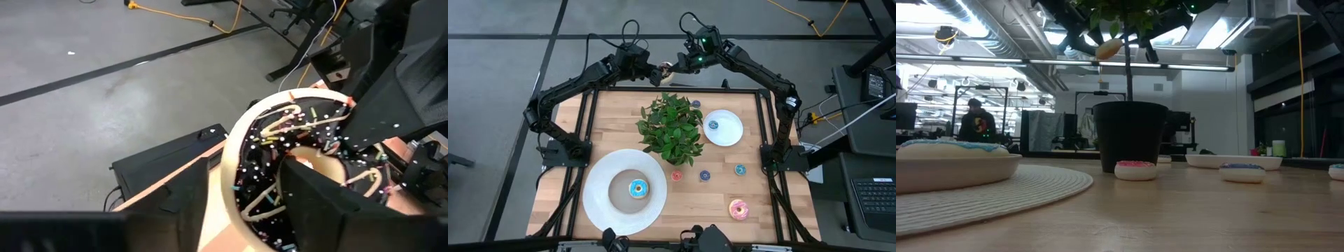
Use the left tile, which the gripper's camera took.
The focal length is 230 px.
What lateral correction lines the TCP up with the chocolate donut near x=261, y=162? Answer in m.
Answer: 0.007 to the right
